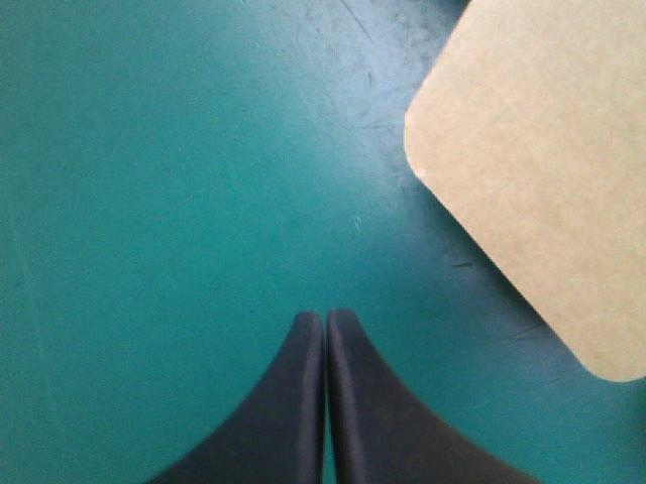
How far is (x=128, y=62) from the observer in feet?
0.888

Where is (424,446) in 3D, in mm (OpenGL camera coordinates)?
(14, -30, -65)

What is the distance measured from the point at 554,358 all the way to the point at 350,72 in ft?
0.533

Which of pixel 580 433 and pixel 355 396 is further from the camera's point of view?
pixel 580 433

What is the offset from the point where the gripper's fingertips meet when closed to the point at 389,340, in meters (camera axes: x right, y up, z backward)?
(0.032, -0.028, -0.119)

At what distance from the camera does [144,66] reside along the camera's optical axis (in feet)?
0.882

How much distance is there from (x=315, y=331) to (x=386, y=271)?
0.140 metres

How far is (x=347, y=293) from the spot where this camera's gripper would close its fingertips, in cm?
12.4

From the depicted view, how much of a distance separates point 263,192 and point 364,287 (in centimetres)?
7.0

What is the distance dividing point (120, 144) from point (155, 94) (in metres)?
0.033

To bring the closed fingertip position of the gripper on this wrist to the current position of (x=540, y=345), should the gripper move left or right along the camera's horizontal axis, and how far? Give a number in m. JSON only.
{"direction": "right", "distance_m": 0.097}

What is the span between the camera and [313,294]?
0.247 meters

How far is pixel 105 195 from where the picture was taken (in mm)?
272

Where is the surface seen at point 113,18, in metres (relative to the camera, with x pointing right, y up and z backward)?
(-0.111, 0.108, -0.273)

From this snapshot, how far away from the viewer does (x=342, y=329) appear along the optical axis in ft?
0.342

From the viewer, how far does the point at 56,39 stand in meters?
0.280

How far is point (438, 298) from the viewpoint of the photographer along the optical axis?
23.5cm

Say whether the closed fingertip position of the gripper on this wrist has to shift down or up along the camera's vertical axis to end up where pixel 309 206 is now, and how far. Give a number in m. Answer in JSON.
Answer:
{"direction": "up", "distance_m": 0.037}

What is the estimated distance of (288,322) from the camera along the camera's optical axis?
25.0 centimetres

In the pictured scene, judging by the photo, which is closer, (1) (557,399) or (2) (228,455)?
(2) (228,455)

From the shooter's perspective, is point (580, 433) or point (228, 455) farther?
point (580, 433)

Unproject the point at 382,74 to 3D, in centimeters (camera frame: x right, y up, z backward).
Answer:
(3.0, 6.9, -24.2)

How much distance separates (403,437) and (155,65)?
24.8 cm

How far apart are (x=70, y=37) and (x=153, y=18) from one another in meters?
0.051

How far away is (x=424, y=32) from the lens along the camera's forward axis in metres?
0.238
